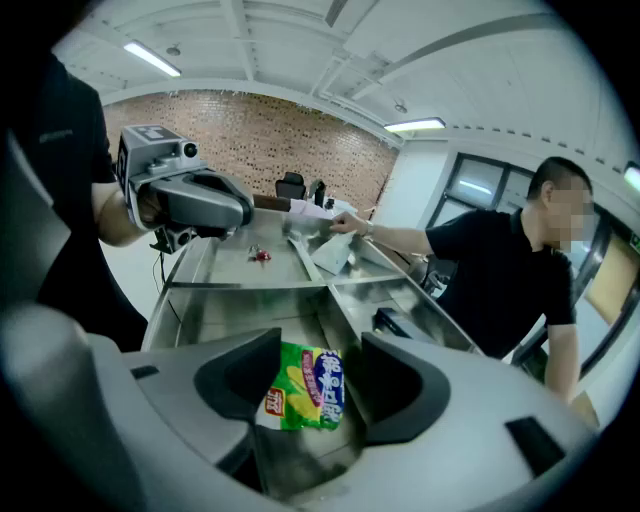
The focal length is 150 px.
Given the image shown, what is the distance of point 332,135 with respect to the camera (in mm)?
2723

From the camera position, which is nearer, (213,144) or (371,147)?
(213,144)

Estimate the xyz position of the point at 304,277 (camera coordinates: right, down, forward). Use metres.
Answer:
(-0.035, 0.053, 0.352)

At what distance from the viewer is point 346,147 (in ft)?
9.551

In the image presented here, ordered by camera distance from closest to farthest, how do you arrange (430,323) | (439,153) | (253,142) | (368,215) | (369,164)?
(430,323)
(439,153)
(253,142)
(369,164)
(368,215)

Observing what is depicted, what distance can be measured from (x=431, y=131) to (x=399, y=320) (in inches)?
144.08

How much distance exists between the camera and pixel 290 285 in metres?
0.223

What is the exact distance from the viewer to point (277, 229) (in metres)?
0.502

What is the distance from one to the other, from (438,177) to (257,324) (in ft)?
10.594

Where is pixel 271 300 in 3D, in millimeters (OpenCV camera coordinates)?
(-74, 70, 222)

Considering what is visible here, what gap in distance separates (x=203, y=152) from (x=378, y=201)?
14.082 feet

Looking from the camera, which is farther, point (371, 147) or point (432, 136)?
point (371, 147)

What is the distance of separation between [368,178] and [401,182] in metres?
0.813

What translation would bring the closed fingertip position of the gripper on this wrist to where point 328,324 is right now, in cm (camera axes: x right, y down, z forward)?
(2.2, 6.3, 13.4)

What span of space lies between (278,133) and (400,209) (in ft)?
9.816

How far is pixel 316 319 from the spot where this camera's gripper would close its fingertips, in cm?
17.4

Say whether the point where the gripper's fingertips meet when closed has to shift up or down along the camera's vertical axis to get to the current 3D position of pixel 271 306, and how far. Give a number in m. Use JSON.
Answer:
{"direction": "down", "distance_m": 0.029}

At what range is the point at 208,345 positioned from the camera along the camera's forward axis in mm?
57

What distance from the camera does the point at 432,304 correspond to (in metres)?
0.281

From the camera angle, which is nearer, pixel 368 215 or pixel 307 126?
pixel 307 126

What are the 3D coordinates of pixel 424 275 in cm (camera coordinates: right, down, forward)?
(125.4, 24.4, 158.8)

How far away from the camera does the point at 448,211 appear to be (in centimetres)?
215.6

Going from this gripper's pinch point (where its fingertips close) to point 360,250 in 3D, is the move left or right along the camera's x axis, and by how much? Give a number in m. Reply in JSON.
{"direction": "right", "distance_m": 0.151}

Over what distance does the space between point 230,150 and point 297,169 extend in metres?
1.492

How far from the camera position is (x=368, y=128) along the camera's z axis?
252.5 cm

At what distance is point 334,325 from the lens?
22.5 centimetres

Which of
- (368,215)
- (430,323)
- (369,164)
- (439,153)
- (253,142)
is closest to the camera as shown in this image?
(430,323)
